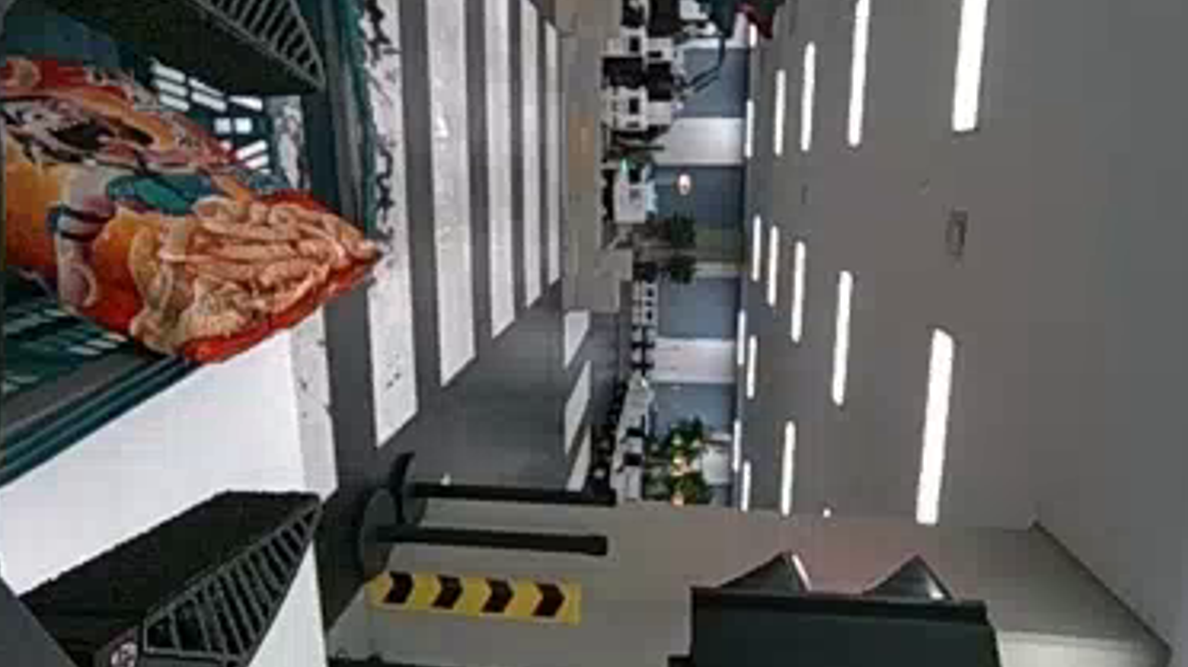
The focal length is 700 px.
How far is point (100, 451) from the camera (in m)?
0.44
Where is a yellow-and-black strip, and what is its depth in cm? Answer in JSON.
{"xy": [432, 592], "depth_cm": 252.9}
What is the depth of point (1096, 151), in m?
2.64
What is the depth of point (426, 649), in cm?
259.3
